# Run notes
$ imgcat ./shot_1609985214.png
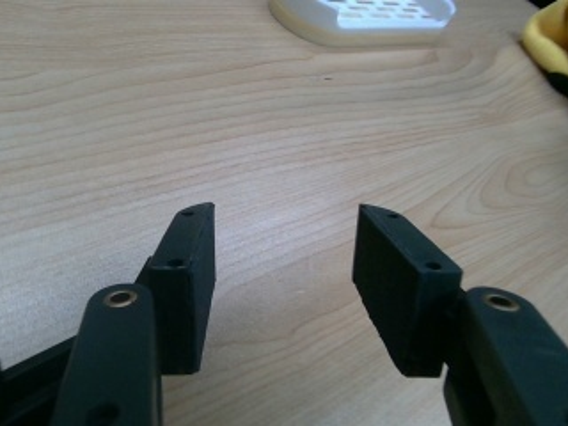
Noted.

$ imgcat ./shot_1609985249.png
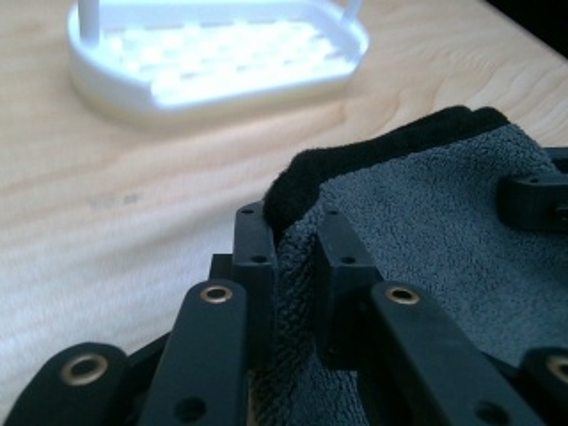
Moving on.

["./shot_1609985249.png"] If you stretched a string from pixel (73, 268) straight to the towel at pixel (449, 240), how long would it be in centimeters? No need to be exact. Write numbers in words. Fourteen centimetres
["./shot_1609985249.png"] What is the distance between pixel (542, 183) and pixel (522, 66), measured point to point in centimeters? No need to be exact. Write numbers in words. Twenty-eight centimetres
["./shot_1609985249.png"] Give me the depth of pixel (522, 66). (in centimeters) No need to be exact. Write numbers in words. Thirty-seven centimetres
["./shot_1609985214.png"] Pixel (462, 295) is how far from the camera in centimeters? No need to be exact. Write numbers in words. Seven centimetres
